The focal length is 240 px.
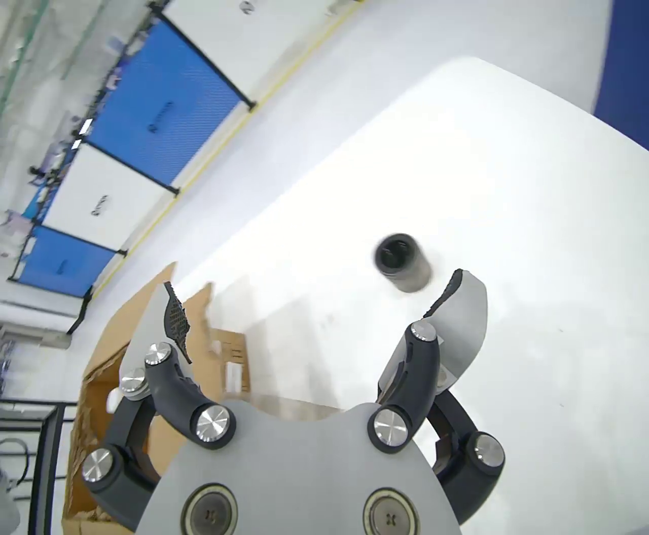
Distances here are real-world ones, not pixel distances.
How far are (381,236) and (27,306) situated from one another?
4.769m

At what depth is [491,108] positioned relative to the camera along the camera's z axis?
32.3cm

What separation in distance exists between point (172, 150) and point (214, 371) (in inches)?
125.72

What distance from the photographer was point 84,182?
2669mm

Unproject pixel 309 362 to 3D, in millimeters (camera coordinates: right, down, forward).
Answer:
(3, 151, 366)

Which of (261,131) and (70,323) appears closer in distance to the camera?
(261,131)

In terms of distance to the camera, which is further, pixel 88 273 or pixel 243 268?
pixel 88 273

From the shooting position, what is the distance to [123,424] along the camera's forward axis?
0.077 metres

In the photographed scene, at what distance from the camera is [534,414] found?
20.0 cm

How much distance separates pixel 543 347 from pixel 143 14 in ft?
10.321

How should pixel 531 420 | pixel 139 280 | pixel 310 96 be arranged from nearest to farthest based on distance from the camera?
pixel 531 420
pixel 310 96
pixel 139 280

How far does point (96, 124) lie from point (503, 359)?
11.247 feet

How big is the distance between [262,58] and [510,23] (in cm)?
206.9

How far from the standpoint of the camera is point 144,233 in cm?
333.5

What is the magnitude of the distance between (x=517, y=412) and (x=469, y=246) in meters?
0.174

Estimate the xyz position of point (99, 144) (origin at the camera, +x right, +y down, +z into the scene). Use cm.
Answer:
(-214.1, -122.8, 247.9)

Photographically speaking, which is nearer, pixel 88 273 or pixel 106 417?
pixel 106 417

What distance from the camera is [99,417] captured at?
0.457 metres

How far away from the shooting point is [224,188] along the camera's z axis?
2345 mm

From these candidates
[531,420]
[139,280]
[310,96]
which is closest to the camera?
[531,420]

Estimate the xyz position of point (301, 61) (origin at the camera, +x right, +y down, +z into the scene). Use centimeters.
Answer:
(-4.4, -198.6, 233.6)

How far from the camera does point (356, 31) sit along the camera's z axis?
187.9 centimetres

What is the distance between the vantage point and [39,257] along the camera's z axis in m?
3.051
